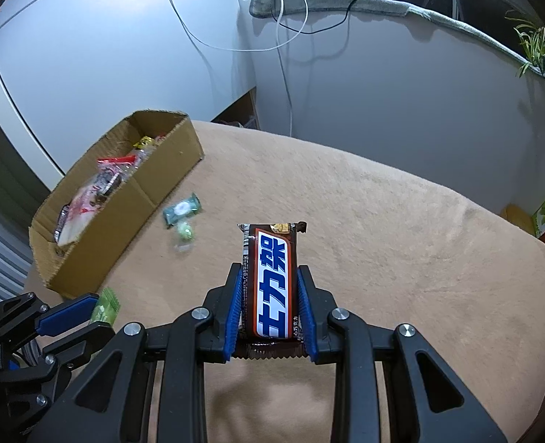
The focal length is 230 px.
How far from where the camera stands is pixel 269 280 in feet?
0.343

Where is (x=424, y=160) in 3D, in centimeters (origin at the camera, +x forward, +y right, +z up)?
(55.3, 46.3, 18.1)

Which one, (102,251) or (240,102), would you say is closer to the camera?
(102,251)

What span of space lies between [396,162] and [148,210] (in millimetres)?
688

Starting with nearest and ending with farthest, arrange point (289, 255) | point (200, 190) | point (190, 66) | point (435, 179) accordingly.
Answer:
point (289, 255) < point (200, 190) < point (190, 66) < point (435, 179)

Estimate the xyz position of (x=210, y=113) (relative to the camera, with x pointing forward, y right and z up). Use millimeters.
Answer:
(566, -172, 302)

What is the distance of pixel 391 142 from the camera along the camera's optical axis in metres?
0.582

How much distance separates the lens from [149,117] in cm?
28.0

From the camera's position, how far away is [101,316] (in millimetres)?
102

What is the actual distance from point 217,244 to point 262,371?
0.120 m

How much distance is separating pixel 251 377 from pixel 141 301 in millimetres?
124

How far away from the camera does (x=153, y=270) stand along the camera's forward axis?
19.8 cm

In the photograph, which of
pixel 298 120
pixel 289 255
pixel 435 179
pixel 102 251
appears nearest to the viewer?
pixel 289 255

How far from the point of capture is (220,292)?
9.5 cm

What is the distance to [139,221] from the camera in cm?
22.1

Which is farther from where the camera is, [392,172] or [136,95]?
[136,95]

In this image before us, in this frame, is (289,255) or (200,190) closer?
(289,255)

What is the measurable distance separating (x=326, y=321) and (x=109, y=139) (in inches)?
15.27

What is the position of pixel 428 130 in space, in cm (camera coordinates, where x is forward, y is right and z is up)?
(47.6, 43.5, 24.7)

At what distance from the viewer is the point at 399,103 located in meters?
0.473

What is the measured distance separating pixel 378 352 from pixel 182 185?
260 millimetres

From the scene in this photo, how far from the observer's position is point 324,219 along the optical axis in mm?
208

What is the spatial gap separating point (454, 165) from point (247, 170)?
0.632 meters
